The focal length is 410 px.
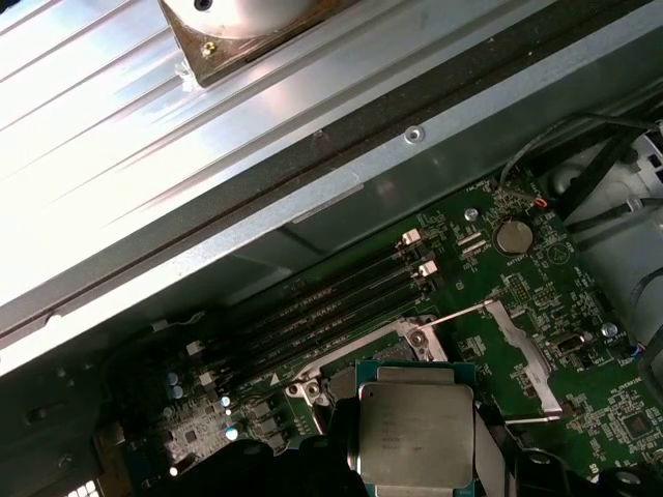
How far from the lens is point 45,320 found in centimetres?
11.8

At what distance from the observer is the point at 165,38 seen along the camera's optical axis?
12.33 inches

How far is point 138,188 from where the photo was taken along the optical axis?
0.996 feet

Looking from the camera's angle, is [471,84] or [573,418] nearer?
[471,84]

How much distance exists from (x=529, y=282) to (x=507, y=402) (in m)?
0.07

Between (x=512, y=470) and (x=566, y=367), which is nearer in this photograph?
(x=512, y=470)

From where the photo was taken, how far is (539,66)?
0.10 meters

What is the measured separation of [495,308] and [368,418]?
0.13 meters

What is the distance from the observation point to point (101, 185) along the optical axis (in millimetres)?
309

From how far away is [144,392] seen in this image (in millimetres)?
268

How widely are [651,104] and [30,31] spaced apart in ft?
1.48

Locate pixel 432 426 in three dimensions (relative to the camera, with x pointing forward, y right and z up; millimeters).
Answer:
(146, 37, -61)

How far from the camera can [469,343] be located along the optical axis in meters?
0.24

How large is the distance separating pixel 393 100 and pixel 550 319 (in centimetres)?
18.7

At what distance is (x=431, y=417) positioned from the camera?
146mm

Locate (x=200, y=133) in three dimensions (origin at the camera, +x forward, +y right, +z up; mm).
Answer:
(300, -94, 90)

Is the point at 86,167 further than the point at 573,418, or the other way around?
the point at 86,167
